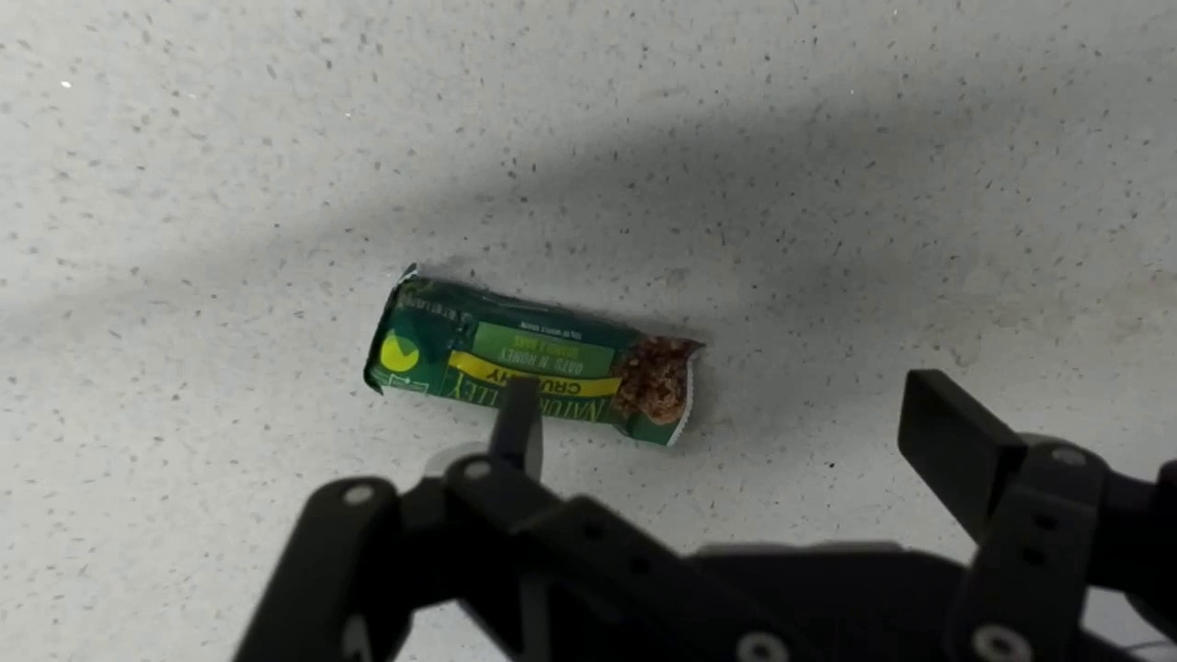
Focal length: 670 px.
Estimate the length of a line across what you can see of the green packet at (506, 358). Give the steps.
Physical span: about 12.6 cm
Edge pixels: (378, 323), (690, 408)
Apparent span = sqrt((690 - 378)^2 + (408 - 323)^2) = 323 px
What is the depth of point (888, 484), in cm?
34.3
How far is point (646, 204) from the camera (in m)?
0.256
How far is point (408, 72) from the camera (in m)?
0.222
